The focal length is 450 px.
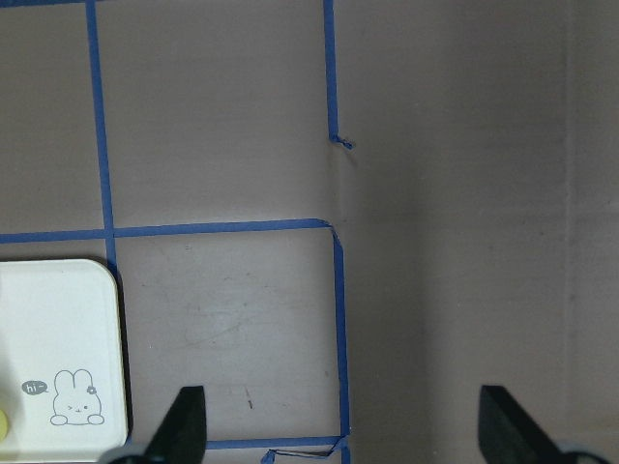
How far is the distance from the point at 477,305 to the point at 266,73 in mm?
326

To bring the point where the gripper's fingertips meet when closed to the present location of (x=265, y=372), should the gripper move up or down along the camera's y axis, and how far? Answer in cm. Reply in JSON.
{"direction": "down", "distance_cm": 9.3}

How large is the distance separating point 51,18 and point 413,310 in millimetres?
479

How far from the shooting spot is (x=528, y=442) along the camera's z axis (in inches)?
4.48

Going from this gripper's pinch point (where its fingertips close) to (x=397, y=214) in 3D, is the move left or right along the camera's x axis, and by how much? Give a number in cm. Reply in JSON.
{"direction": "right", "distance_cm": 7.6}

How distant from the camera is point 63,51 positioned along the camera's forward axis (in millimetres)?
456

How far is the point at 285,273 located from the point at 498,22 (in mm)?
333

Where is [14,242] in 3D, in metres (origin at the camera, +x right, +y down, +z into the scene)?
(-0.316, 0.009, 0.475)

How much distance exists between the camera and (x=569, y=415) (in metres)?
0.486

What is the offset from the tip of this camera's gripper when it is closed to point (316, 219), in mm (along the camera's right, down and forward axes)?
(-7, -72, 309)

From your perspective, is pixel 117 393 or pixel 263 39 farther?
pixel 117 393

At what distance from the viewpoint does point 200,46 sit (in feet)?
1.490

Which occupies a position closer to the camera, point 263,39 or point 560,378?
point 263,39

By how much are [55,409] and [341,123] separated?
43.8 centimetres

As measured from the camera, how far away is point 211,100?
1.505ft

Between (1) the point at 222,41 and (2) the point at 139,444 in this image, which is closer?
(1) the point at 222,41

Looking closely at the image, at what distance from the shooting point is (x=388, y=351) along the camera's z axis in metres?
0.481

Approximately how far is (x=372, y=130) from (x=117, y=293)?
1.041ft

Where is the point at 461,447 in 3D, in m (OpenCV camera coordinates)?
(0.164, 0.233, 0.490)

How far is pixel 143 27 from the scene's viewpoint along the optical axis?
0.453 metres

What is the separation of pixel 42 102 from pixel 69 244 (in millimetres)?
148

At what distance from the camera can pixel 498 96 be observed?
45.5 centimetres

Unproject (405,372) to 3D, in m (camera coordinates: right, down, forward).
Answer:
(0.101, 0.149, 0.483)

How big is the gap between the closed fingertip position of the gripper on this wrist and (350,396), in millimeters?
348

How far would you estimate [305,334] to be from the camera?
481mm
